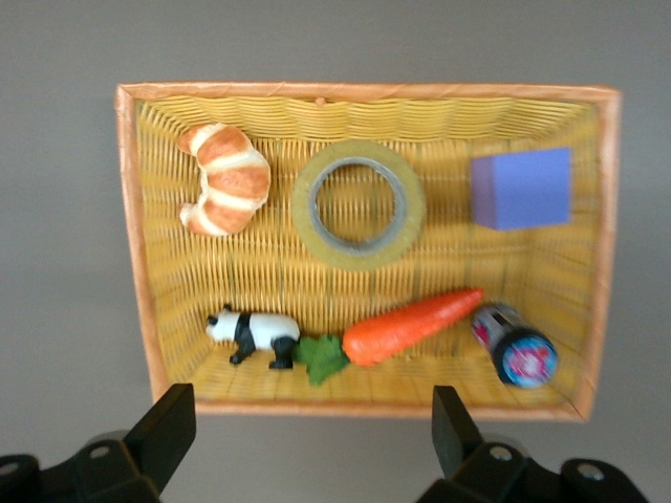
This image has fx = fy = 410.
bigger irl: the tape or the small bottle?
Options: the tape | the small bottle
the tape
Given a 77 millimetres finger opening, is the carrot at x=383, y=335 too wide?
Options: No | Yes
No
Suppose the fingers open to 50 millimetres. Is the purple block at x=520, y=191 too wide to slip between them?
Options: No | Yes
Yes
Which way along the image's horizontal axis does the croissant need to go to meet the carrot? Reply with left or right.
Options: left | right
right
